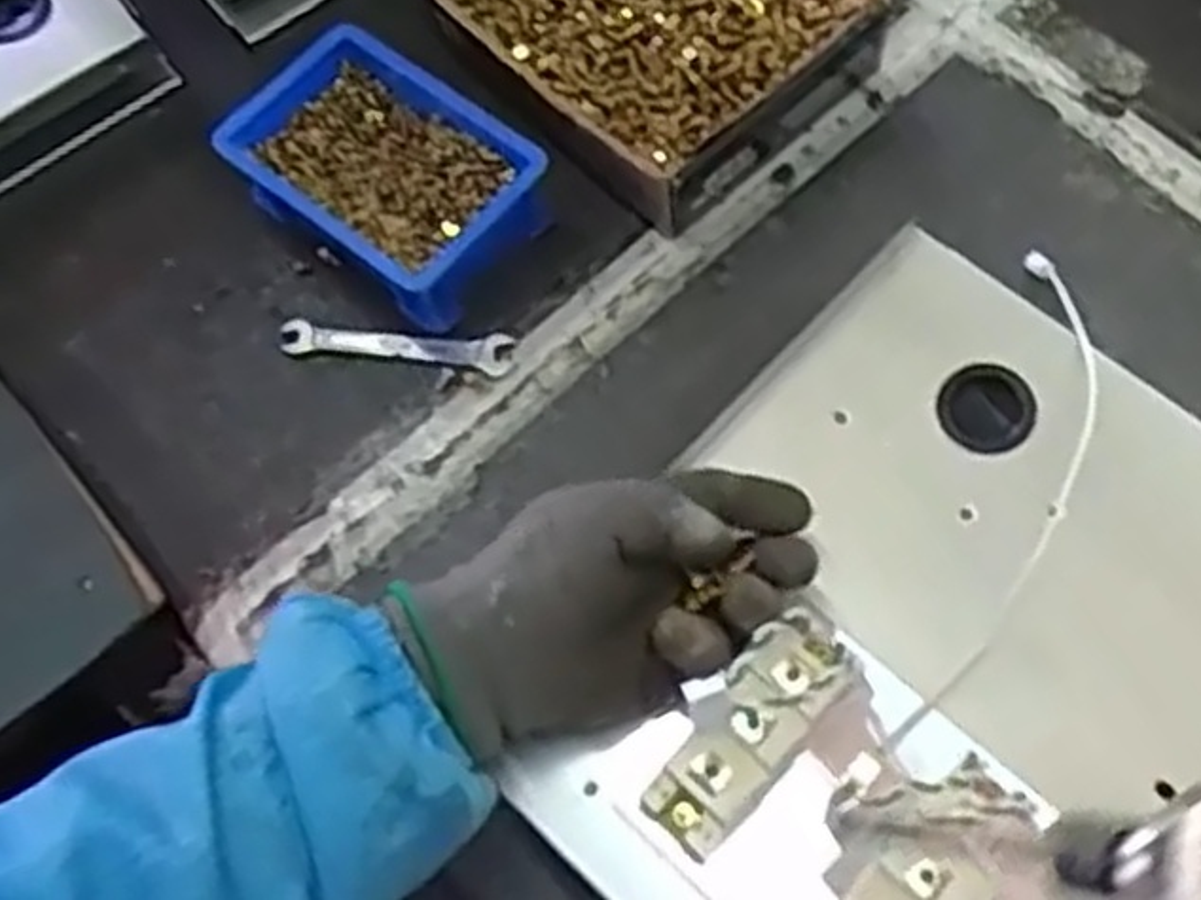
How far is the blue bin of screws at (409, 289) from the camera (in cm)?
69.7
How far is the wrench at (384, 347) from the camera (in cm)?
68.6
